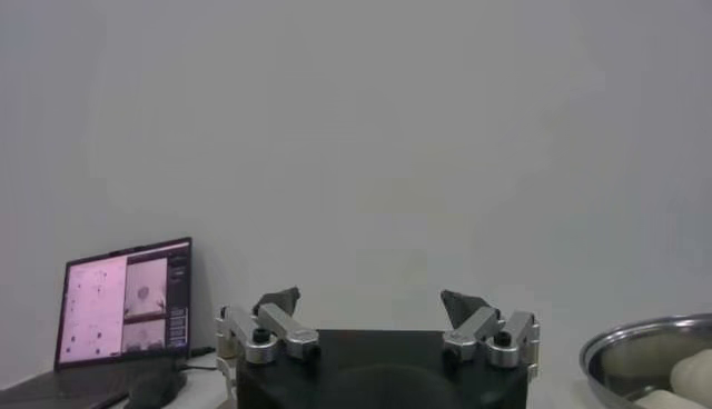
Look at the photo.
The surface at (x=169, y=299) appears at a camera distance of 80.1 cm.
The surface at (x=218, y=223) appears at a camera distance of 83.4 cm.
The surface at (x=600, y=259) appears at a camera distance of 60.5 cm.
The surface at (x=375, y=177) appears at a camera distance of 72.8 cm.
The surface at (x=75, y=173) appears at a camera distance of 95.9 cm.
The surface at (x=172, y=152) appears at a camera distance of 87.8 cm.
